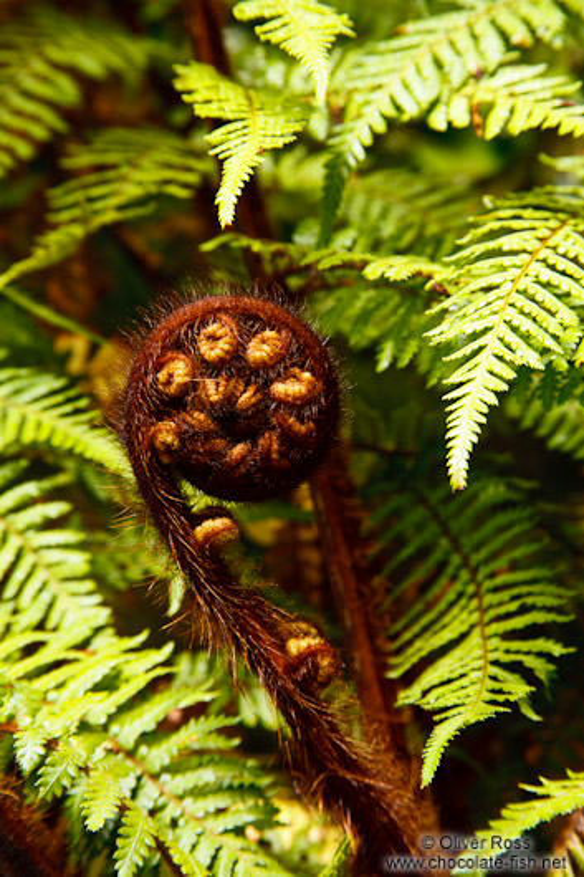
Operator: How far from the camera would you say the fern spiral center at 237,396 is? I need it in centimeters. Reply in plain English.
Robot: The fern spiral center at 237,396 sits 40.8 cm from the camera.
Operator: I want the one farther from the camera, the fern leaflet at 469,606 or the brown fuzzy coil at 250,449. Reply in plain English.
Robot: Of the fern leaflet at 469,606 and the brown fuzzy coil at 250,449, the more remote from the camera is the fern leaflet.
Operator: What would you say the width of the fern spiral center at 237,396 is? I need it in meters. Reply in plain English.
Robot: For the fern spiral center at 237,396, the width is 0.071 m.
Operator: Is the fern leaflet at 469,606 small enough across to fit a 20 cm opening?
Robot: Yes.
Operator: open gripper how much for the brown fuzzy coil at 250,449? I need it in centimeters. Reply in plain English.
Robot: Measured across, the brown fuzzy coil at 250,449 comes to 6.6 cm.
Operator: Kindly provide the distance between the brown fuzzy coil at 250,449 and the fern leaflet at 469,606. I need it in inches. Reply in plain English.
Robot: Taking depth into account, the brown fuzzy coil at 250,449 and the fern leaflet at 469,606 are 5.2 in apart.
